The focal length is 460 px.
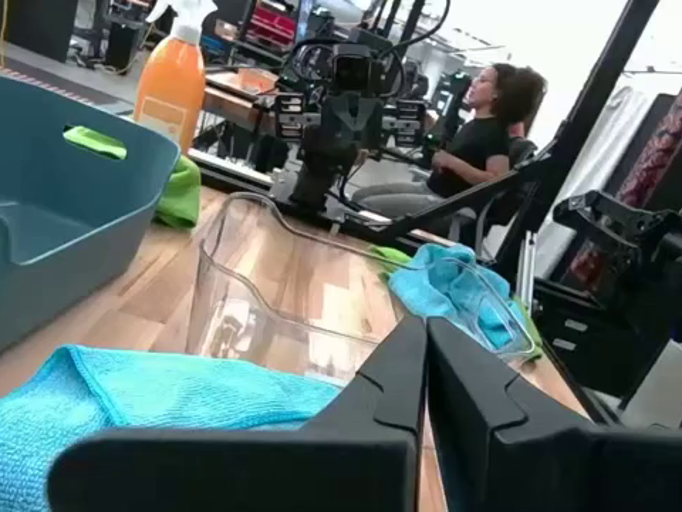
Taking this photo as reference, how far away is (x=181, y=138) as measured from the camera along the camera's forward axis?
2.081 feet

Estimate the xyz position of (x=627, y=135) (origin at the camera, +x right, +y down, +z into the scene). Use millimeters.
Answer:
(2037, -857, 3080)

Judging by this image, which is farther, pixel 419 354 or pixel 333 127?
pixel 333 127

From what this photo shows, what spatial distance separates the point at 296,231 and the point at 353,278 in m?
0.131

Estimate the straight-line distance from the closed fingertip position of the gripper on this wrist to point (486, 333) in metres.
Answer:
0.466

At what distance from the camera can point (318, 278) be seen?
1.912 feet

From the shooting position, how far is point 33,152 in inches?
18.21

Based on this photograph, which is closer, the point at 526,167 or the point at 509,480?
the point at 509,480

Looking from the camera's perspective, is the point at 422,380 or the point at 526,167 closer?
the point at 422,380

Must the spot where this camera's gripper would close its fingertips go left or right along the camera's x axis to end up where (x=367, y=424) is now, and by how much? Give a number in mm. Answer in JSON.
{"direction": "left", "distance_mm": 18}

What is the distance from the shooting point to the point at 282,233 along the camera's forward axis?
672 mm

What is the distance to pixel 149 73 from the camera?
0.598m

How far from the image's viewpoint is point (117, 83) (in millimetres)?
4887

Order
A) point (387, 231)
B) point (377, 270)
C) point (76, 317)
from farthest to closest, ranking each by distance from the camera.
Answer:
1. point (387, 231)
2. point (377, 270)
3. point (76, 317)

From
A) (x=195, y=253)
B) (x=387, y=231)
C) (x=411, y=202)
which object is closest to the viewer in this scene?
(x=195, y=253)

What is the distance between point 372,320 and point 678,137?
2574 millimetres

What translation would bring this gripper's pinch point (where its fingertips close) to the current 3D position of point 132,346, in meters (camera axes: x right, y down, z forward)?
(-0.180, 0.049, 0.260)

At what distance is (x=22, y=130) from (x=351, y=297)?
0.365 meters

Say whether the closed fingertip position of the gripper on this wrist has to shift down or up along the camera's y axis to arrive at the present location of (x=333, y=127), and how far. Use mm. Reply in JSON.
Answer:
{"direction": "up", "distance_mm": 178}

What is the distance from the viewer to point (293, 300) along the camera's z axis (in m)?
0.511

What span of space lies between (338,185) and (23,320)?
20.12 inches

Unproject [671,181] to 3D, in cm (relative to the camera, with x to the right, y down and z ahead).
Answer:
(153.8, -34.9, 199.0)

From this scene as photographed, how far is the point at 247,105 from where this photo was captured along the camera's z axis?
1705 mm

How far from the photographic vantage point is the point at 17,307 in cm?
30.4

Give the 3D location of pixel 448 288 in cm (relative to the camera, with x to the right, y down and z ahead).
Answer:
(14.5, 4.3, 61.0)

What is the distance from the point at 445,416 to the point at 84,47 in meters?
6.070

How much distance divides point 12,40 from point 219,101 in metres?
4.284
